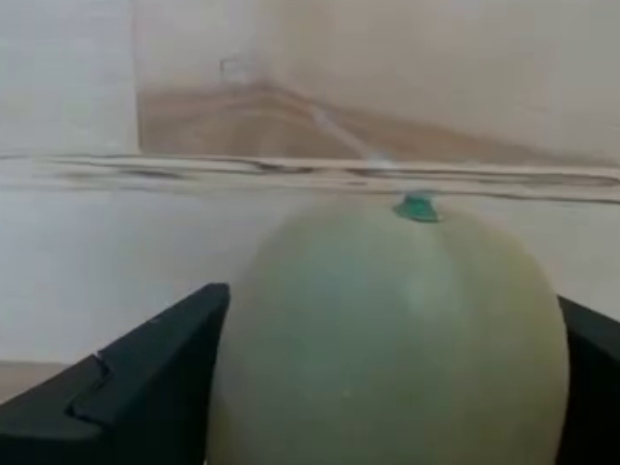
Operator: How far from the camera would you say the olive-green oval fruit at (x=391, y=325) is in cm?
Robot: 7.3 cm
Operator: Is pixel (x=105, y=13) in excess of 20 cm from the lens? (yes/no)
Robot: no
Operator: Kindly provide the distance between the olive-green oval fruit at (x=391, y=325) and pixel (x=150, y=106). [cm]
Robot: 6.1 cm
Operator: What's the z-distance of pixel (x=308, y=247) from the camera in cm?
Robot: 8.2 cm
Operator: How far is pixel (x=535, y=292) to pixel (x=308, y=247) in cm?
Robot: 3.5 cm
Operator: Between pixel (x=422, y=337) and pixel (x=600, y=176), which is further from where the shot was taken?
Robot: pixel (x=600, y=176)
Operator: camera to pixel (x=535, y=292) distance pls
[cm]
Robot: 8.4 cm
